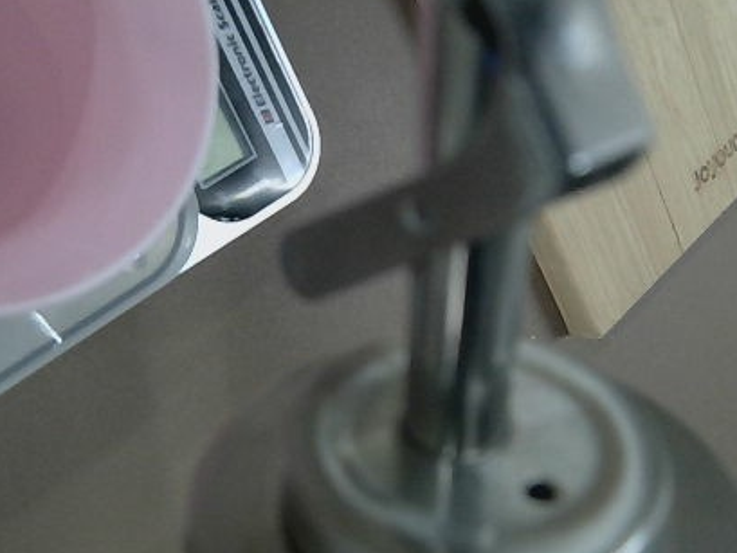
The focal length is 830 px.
Of point (611,62) and point (249,244), the one in front from the camera's view is point (611,62).
Of point (682,244) and point (438,465), the camera is farther from point (682,244).
As for point (449,516) and point (130,51), the farther away is point (130,51).
The depth at point (590,20) is 3.9 inches.
The distance from point (682,244) to point (249,244) is 8.2 inches.
Point (130,51) and point (590,20) are 3.3 inches apart.
